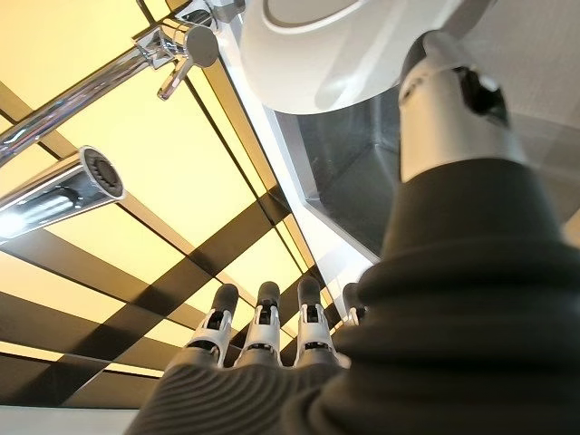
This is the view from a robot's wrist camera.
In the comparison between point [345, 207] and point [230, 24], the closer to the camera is point [230, 24].
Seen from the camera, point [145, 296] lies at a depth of 62.7cm.
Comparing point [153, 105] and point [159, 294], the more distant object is point [159, 294].
